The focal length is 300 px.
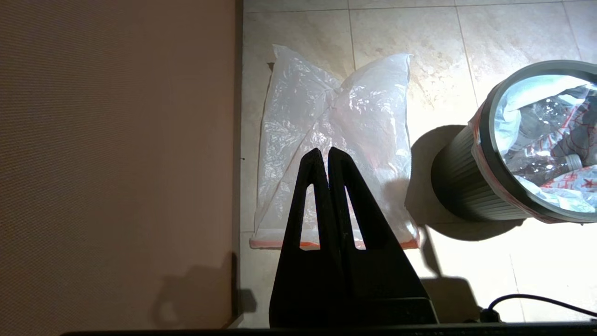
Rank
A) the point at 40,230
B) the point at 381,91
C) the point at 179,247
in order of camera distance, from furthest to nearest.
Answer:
the point at 381,91
the point at 179,247
the point at 40,230

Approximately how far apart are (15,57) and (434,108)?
84.0 cm

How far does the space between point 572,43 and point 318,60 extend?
2.449 feet

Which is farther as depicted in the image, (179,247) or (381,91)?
(381,91)

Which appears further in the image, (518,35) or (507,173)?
(518,35)

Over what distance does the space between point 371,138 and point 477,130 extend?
20.8 cm

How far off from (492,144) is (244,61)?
0.67m

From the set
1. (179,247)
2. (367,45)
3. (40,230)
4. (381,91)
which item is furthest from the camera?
(367,45)

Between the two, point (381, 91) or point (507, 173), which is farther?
point (381, 91)

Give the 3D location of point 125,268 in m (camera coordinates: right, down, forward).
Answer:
(-0.164, 0.092, 0.284)

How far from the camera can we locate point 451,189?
26.05 inches

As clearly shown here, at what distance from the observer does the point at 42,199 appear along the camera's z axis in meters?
0.20

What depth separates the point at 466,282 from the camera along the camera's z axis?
0.68 m

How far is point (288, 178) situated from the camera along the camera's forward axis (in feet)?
2.26

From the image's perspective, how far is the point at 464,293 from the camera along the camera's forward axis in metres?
0.67

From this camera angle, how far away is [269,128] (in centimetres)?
74.9

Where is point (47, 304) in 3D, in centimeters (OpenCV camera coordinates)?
(-16.9, 8.9, 20.2)

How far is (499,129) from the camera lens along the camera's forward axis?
47.9cm

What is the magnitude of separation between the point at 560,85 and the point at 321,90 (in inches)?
18.18

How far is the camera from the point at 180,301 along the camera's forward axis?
0.40 m

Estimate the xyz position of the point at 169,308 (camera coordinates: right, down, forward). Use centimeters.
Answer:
(-15.8, 16.7, 36.7)

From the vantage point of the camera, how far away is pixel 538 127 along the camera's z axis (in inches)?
20.99

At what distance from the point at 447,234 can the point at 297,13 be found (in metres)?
0.76
